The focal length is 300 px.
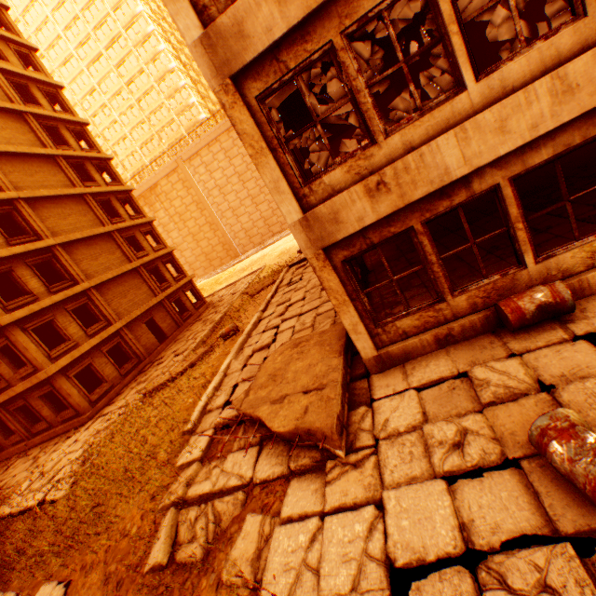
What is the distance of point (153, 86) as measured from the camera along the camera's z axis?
176 feet

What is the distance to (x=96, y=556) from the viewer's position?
658 centimetres

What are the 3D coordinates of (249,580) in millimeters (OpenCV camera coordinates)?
(-540, 3123, 3293)

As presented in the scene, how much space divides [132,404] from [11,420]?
33.4 feet

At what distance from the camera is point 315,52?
14.4ft

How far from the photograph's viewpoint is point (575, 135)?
4305 mm

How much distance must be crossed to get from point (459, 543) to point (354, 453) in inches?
70.4

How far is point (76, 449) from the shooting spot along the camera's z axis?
41.9ft

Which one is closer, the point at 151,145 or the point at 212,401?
the point at 212,401

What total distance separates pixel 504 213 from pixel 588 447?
3.59 m

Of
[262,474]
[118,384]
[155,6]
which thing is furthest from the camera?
[155,6]

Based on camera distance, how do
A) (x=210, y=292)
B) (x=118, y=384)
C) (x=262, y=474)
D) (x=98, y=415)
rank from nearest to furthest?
(x=262, y=474), (x=98, y=415), (x=118, y=384), (x=210, y=292)

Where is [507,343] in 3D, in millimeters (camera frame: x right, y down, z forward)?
(3472, 750, 4949)

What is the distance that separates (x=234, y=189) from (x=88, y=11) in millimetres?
39928

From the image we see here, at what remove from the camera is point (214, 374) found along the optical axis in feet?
32.6

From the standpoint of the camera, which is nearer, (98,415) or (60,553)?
(60,553)

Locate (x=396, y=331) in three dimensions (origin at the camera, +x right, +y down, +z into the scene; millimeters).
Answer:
(1941, 653, 5887)

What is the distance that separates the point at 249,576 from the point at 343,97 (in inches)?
517

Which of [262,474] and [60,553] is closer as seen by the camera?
[262,474]

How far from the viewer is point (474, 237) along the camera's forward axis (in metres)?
8.52

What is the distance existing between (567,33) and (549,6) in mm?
8737

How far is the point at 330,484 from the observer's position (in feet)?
14.4

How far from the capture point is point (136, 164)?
5934cm
